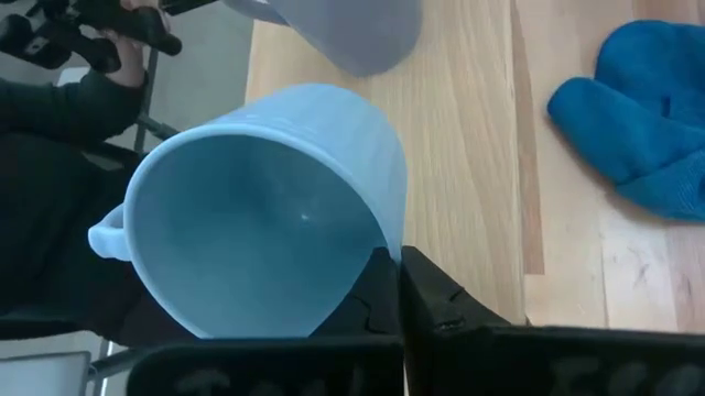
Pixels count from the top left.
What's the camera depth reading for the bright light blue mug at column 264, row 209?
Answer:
6.3 inches
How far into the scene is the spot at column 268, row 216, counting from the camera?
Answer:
6.3 inches
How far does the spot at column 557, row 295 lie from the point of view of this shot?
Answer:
11.9 inches
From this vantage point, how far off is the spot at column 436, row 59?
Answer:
9.0 inches
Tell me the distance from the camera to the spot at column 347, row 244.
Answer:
6.3 inches
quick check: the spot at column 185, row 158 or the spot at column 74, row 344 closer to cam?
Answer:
the spot at column 185, row 158
